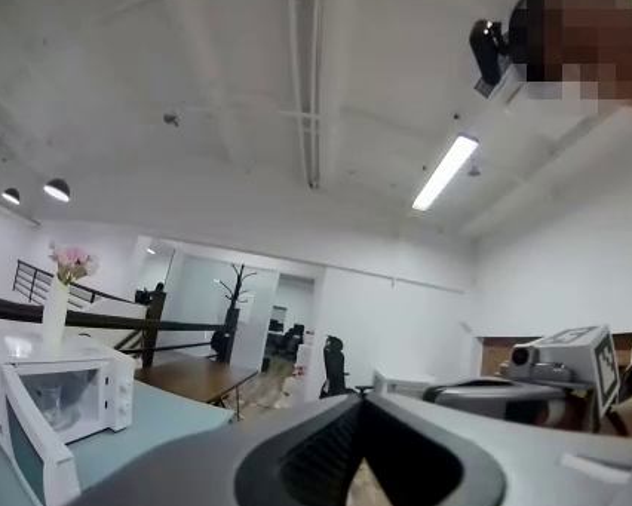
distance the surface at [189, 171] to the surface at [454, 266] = 4.95m
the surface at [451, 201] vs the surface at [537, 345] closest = the surface at [537, 345]
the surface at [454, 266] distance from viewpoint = 3.30m
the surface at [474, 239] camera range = 3.43m
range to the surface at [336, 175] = 3.52m
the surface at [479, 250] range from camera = 3.21m
